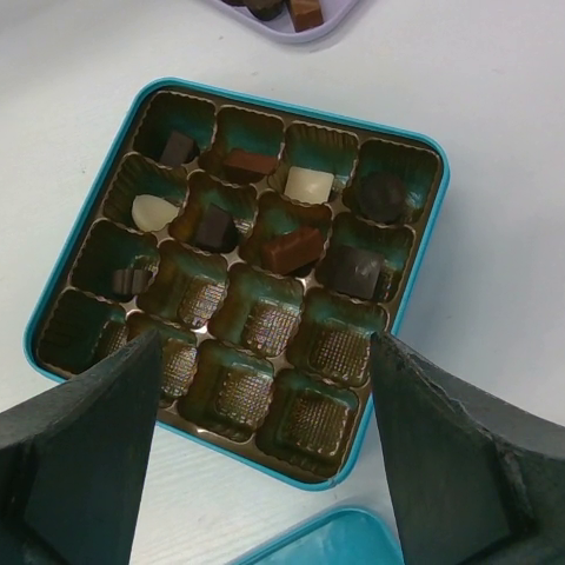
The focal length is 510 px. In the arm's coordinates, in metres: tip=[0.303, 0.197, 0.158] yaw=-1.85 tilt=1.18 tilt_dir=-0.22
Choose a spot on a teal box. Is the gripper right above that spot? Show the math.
Teal box: pixel (266, 330)
Going straight down, the gripper lands at: (305, 384)
Offset right in the picture ≈ -0.021 m
Offset up in the picture ≈ 0.031 m
Picture right, in the arm's axes = (cos(yaw), sin(yaw)) = (cos(-1.85), sin(-1.85)) = (-0.276, -0.961)
Picture up, in the arm's axes = (-sin(yaw), cos(yaw)) = (0.961, -0.276)
Move = offset right * picture right + offset up * picture up = -0.021 * (-0.276, -0.961) + 0.031 * (0.961, -0.276) = (0.036, 0.012) m
Target = tip + move = (0.303, 0.197) + (0.036, 0.012) = (0.339, 0.209) m
Length of the move = sqrt(0.036^2 + 0.012^2) = 0.038 m
Lined up (within 0.02 m)? 0.038 >= 0.02, so no
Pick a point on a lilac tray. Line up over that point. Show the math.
Lilac tray: pixel (277, 28)
Going straight down, the gripper lands at: (305, 384)
Offset right in the picture ≈ -0.014 m
Offset up in the picture ≈ 0.247 m
Picture right, in the arm's axes = (cos(yaw), sin(yaw)) = (cos(-1.85), sin(-1.85)) = (-0.276, -0.961)
Picture up, in the arm's axes = (-sin(yaw), cos(yaw)) = (0.961, -0.276)
Move = offset right * picture right + offset up * picture up = -0.014 * (-0.276, -0.961) + 0.247 * (0.961, -0.276) = (0.241, -0.055) m
Target = tip + move = (0.303, 0.197) + (0.241, -0.055) = (0.544, 0.142) m
Length of the move = sqrt(0.241^2 + (-0.055)^2) = 0.247 m
Lined up already (within 0.02 m)? 0.247 >= 0.02, so no
